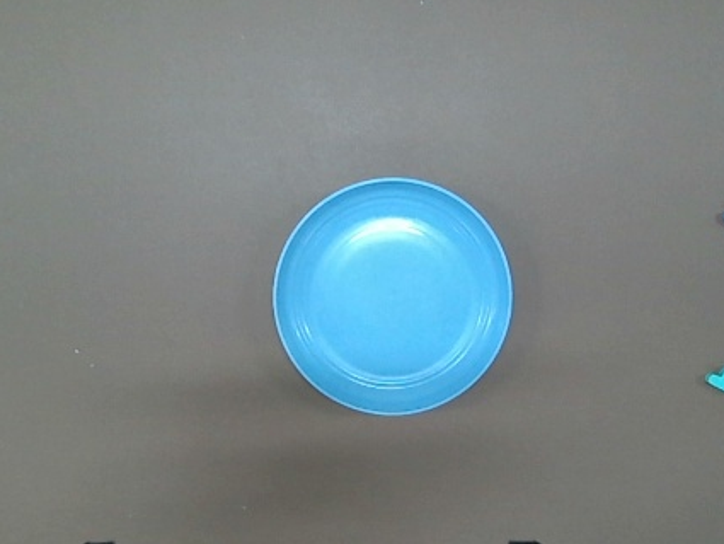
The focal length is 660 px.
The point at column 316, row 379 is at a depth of 21.7 inches.
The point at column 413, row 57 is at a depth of 22.0 inches.
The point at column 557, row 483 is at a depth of 23.0 inches.
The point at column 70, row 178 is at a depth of 22.0 inches.
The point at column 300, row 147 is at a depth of 22.1 inches.
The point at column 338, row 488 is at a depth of 22.9 inches.
